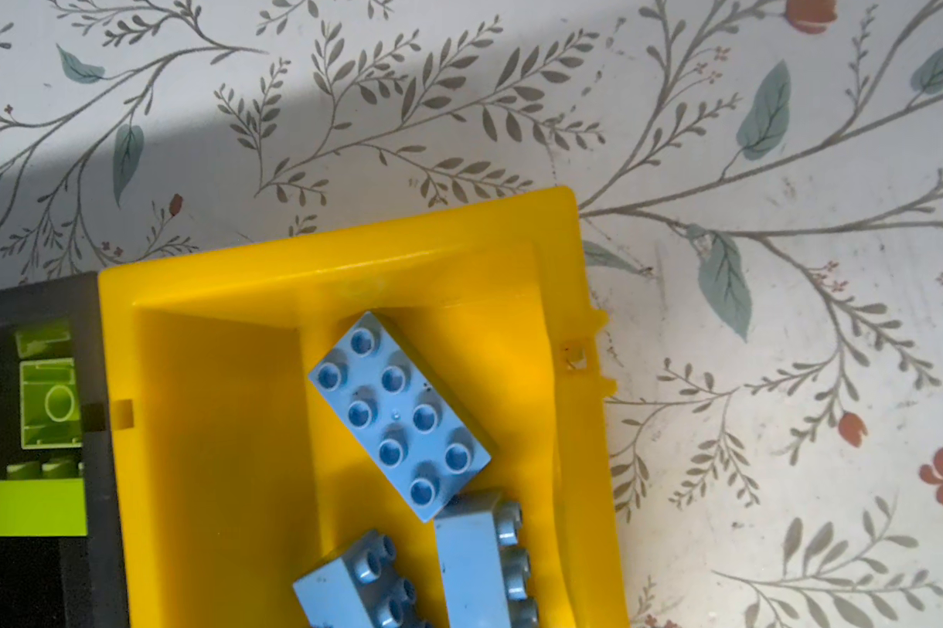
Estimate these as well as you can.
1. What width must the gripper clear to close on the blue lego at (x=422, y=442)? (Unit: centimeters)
approx. 3.2 centimeters
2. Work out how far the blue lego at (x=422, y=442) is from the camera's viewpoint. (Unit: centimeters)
approx. 17.4 centimeters
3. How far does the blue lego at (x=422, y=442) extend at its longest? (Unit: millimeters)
approx. 62 millimeters
